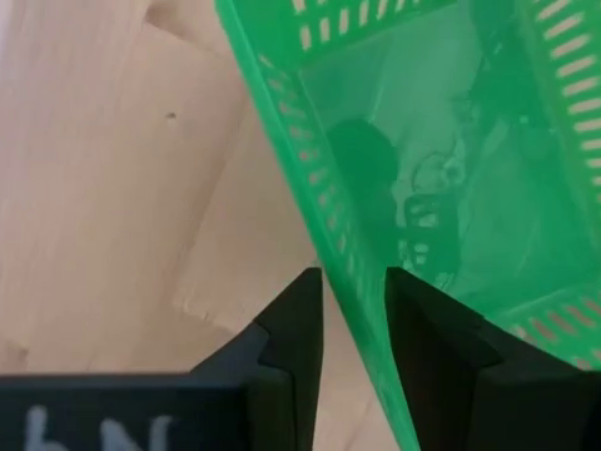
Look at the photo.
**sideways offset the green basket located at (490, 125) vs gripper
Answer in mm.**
Right 56 millimetres.

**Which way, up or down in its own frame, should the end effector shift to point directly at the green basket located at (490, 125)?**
Up.

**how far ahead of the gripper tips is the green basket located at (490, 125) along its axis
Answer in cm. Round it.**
6 centimetres.

